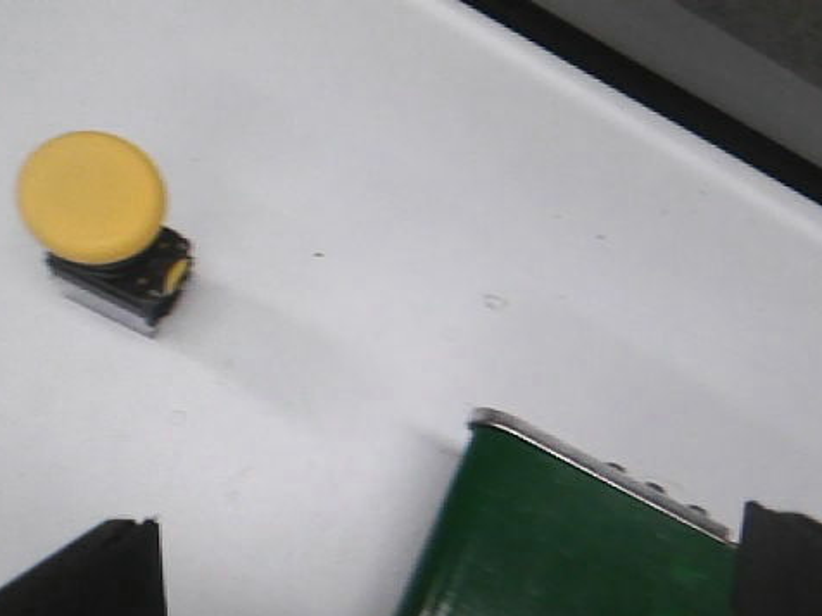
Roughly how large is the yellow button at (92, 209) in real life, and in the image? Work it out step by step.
Physical size ≈ 3.7 cm
Opposite edges: (92, 132), (92, 264)
Apparent size = 264 − 132 = 132 px
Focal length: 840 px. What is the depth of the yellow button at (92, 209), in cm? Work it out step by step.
Depth = focal length × physical size ÷ apparent size = 840 × 3.7 ÷ 132 = 23.5 cm
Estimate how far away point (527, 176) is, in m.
0.35
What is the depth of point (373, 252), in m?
0.32
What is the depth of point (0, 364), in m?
0.28
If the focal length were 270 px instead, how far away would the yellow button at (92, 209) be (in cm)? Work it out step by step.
Depth = focal length × physical size ÷ apparent size = 270 × 3.7 ÷ 132 = 7.6 cm
